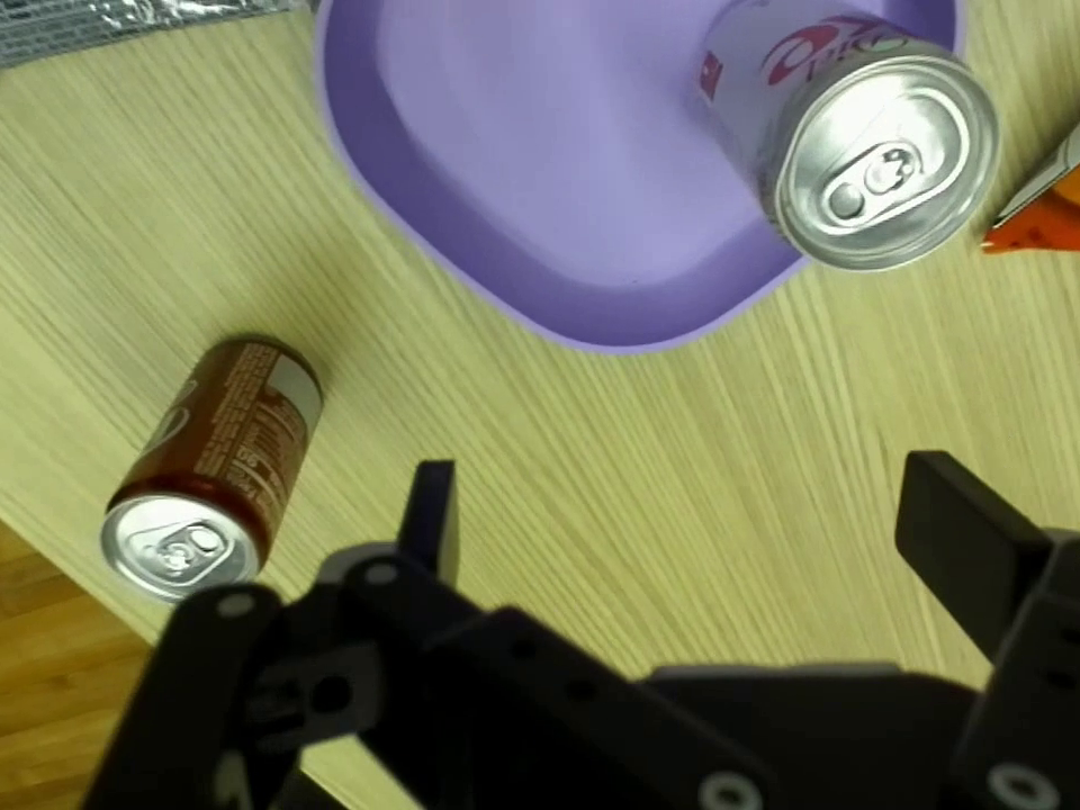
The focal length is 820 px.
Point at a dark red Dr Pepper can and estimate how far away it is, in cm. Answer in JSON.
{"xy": [231, 440], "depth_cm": 29.6}
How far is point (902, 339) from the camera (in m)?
0.35
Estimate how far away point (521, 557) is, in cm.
42.9
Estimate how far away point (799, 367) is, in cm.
36.0
